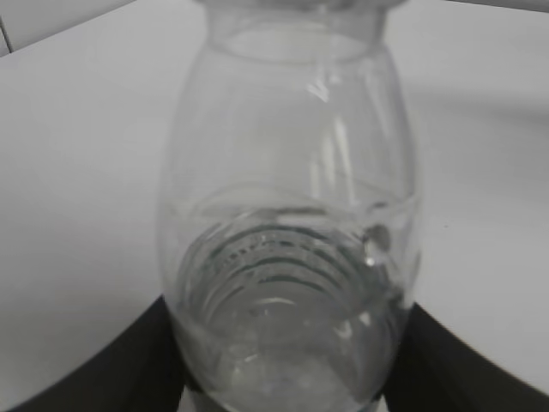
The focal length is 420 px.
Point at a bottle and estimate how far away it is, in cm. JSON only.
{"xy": [288, 209], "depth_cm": 25.4}
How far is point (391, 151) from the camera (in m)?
0.302
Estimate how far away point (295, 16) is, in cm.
47.2
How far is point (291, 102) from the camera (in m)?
0.355
